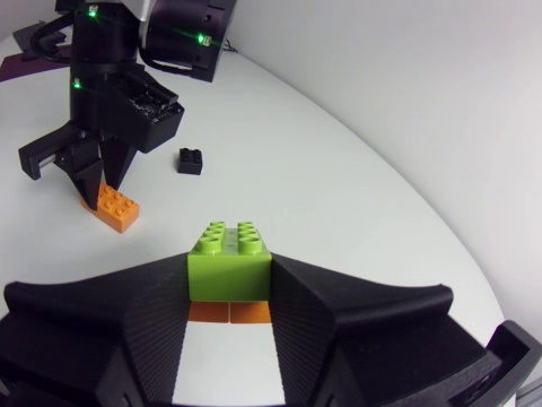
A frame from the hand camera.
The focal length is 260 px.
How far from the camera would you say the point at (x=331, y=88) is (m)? Around 0.722 m.
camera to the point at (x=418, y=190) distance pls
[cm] Roughly 63.3 cm.
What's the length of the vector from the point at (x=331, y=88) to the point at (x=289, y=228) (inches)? Best guess: 22.3 in.
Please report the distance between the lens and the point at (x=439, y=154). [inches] 22.0 in or so.
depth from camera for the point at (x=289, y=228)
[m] About 0.338 m.
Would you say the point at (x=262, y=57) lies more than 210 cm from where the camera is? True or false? False
